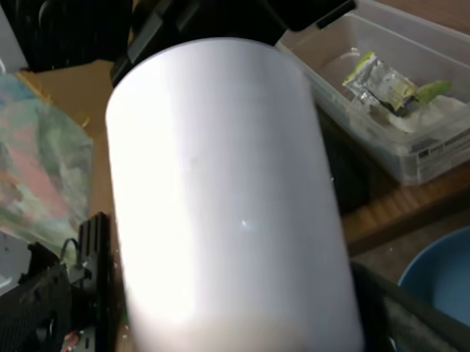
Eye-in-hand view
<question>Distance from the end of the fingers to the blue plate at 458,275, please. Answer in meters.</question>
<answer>I estimate 0.298 meters.</answer>
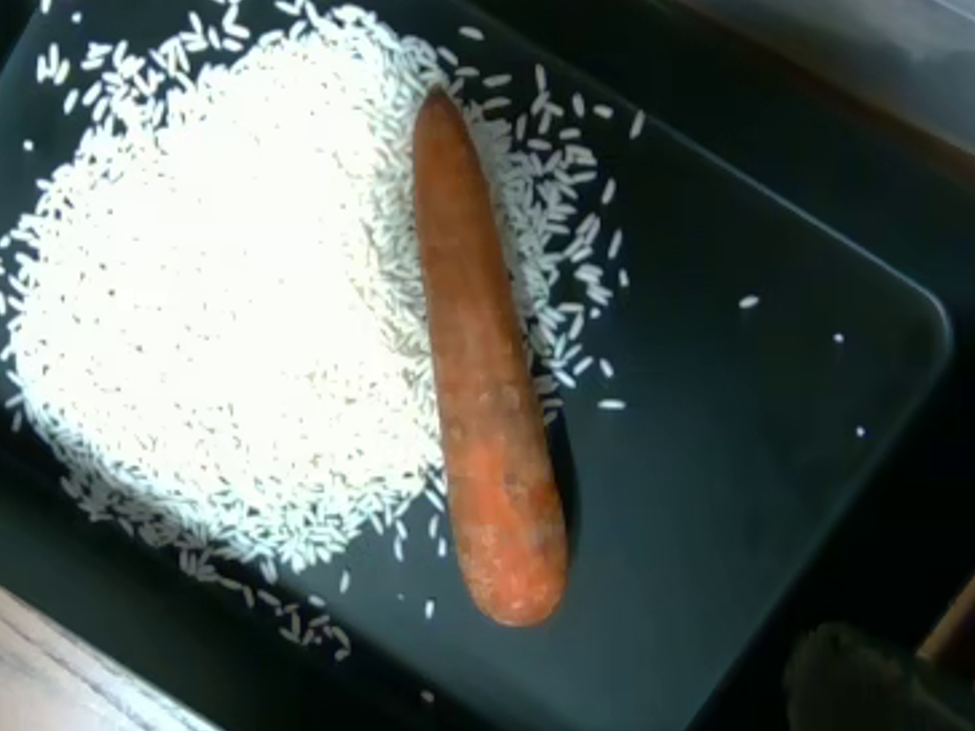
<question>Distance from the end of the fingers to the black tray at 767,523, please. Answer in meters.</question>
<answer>I estimate 0.163 meters.</answer>
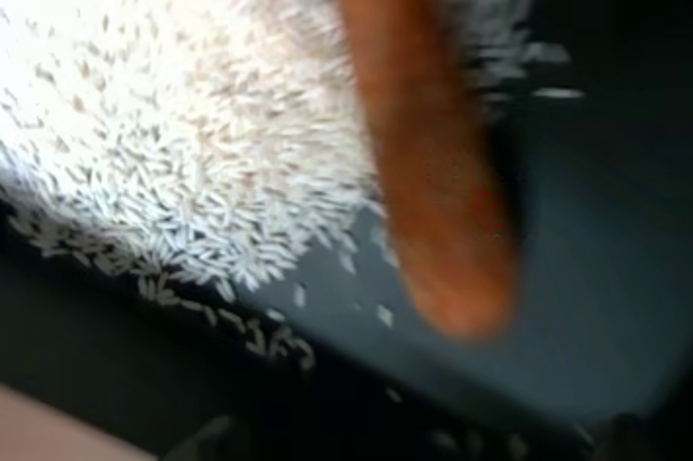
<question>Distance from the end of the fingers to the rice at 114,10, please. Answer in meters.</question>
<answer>I estimate 0.124 meters.</answer>
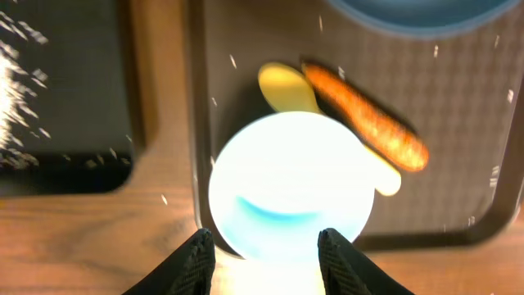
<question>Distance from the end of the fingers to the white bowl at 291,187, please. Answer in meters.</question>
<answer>I estimate 0.146 meters.</answer>
